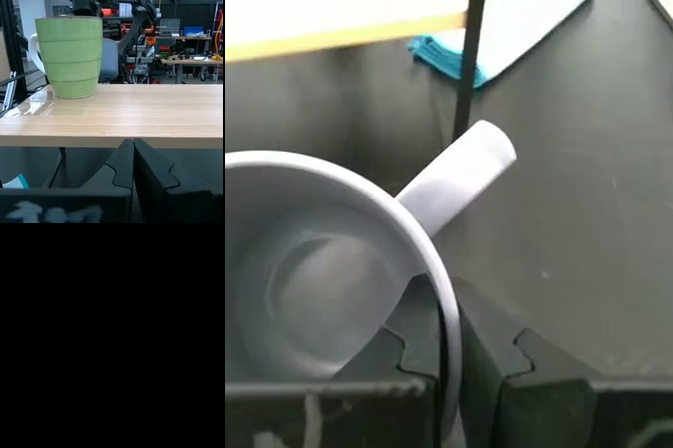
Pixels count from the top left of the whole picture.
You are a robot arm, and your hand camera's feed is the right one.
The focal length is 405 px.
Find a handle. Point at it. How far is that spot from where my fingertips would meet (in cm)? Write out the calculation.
Where the fingertips would meet: at (442, 298), depth: about 11.0 cm
Handle: at (458, 176), depth: about 11.7 cm
Ahead = object depth - fingertip depth = 11.7 - 11.0 = 0.7 cm
Right of the fingertips: about 0.5 cm
Down from the fingertips: about -3.4 cm
Distance = sqrt(ahead^2 + right^2 + down^2) = sqrt(0.7^2 + 0.5^2 + (-3.4)^2) = 3.5 cm
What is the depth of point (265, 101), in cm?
41.9
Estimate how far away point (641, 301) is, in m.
0.282
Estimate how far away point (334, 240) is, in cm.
15.0
